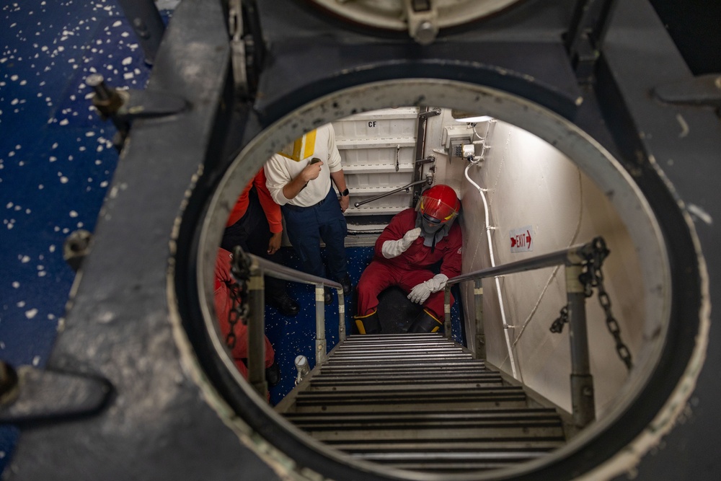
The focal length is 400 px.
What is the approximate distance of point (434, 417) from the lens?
1672 mm

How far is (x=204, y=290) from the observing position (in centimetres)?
129

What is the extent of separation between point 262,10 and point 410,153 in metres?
3.24

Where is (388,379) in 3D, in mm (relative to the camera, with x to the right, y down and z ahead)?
(174, 850, 2439)

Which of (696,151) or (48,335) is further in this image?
(48,335)

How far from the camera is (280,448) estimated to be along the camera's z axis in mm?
1134

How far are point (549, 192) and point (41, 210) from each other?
3.13 metres

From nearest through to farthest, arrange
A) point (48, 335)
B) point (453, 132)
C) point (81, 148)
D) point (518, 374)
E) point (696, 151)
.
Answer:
point (696, 151)
point (48, 335)
point (81, 148)
point (518, 374)
point (453, 132)

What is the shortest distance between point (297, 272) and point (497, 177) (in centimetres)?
242

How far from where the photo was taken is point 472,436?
1.51 m

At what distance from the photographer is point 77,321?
3.77 feet

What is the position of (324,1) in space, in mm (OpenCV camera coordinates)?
(-149, -978, 1632)

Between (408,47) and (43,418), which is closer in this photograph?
(43,418)

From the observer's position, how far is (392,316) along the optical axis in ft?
16.8

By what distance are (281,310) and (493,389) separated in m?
2.98

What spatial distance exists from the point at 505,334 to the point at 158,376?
297 centimetres

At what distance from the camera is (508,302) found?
11.4 ft

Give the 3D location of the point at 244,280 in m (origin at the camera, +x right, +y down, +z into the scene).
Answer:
(-0.51, 0.18, 1.75)

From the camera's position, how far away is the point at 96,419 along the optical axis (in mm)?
1055

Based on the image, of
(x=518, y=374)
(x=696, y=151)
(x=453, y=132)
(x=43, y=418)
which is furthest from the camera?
(x=453, y=132)

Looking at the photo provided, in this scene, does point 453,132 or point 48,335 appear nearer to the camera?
point 48,335

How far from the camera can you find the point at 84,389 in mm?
1048

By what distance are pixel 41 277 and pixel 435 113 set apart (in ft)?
11.8
